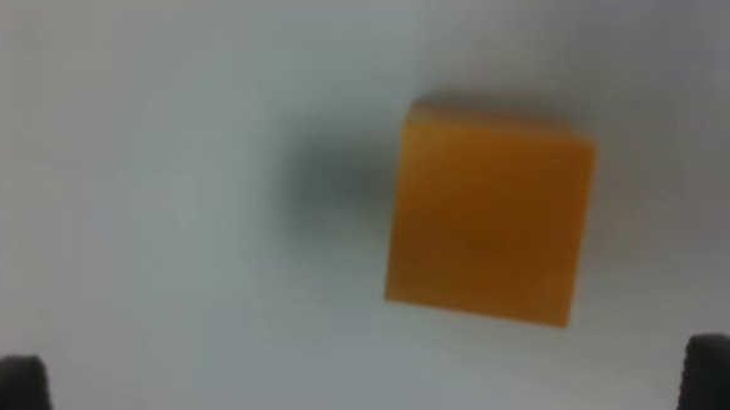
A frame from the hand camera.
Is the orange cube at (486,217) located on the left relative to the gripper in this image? Nope.
